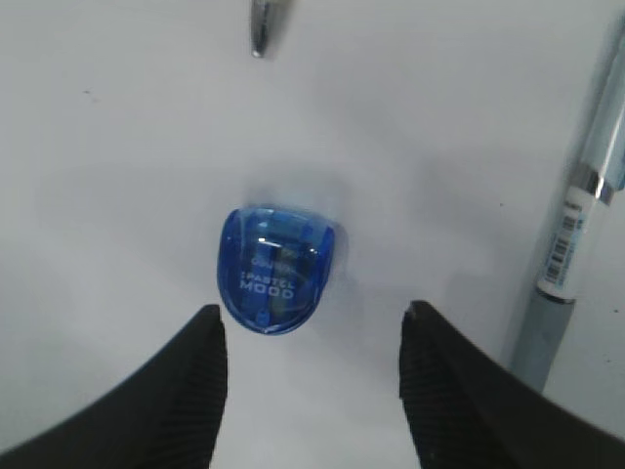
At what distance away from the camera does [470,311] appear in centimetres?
16.5

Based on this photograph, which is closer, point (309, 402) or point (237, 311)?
point (237, 311)

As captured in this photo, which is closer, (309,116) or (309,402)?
(309,116)

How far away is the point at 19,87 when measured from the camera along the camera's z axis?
0.585 ft

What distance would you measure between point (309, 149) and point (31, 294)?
0.14 metres

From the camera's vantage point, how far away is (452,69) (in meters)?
0.15

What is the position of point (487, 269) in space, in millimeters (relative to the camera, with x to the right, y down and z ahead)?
(57, 18, 159)

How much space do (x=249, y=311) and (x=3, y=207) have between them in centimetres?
11.6

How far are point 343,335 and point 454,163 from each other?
0.243 ft

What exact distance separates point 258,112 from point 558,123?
9.3 cm

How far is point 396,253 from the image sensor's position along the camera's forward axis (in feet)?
0.54

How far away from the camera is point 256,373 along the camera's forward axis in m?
0.19

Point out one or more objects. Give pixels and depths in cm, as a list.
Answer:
- blue pencil sharpener (275, 271): 15.0 cm
- pen (583, 220): 14.1 cm

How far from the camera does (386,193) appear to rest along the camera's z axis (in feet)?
0.53

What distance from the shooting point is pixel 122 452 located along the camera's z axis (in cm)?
6.3

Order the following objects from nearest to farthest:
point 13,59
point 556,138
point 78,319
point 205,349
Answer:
point 205,349
point 556,138
point 13,59
point 78,319

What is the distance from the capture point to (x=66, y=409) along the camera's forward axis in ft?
0.71

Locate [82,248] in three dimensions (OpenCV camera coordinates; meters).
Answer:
(-0.092, 0.013, 0.191)
